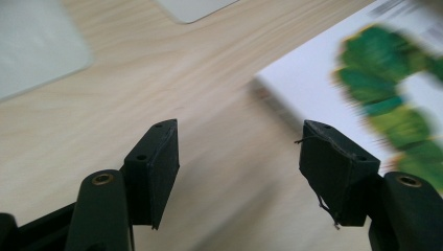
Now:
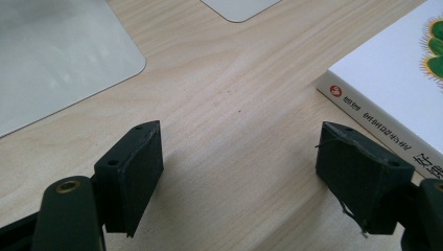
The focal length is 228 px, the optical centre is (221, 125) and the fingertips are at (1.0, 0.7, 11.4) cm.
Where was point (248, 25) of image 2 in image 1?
[194, 27]
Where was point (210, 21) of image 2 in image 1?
[159, 20]
